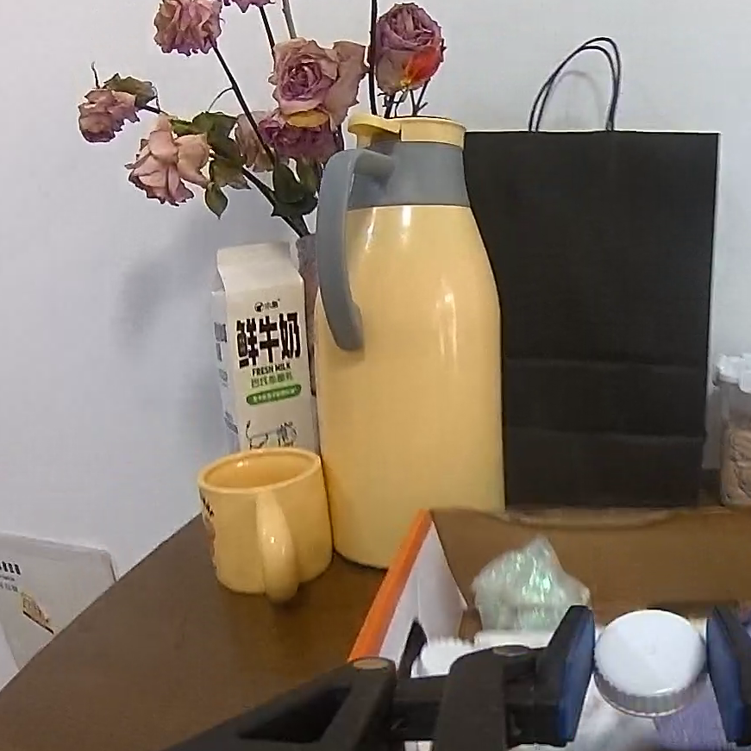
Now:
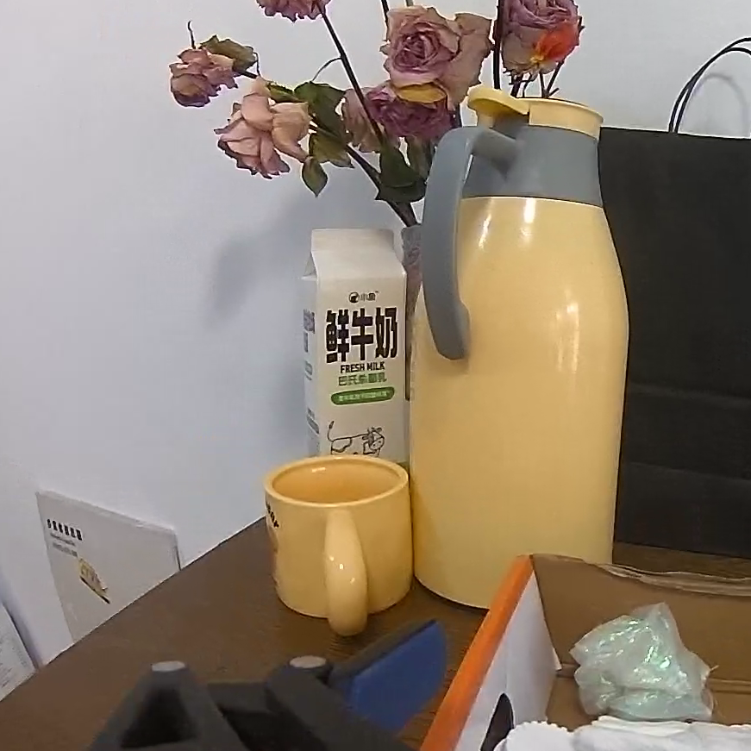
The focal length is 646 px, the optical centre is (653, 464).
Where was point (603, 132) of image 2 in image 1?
[468, 139]
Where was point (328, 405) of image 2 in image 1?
[243, 406]
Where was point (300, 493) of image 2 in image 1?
[230, 482]
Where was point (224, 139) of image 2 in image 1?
[135, 173]
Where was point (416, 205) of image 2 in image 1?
[308, 218]
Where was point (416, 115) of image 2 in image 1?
[304, 137]
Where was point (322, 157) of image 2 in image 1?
[222, 181]
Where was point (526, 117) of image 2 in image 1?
[398, 135]
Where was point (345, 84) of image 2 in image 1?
[237, 111]
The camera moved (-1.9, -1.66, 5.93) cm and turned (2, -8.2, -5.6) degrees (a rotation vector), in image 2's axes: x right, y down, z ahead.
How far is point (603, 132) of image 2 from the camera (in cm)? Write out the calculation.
Match in image 1: (468, 139)
Lens distortion: too large to triangulate
Depth by eye ≈ 46.1 cm
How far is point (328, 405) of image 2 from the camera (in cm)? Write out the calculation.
Match in image 1: (243, 406)
Lens distortion: too large to triangulate
Depth by eye ≈ 44.1 cm
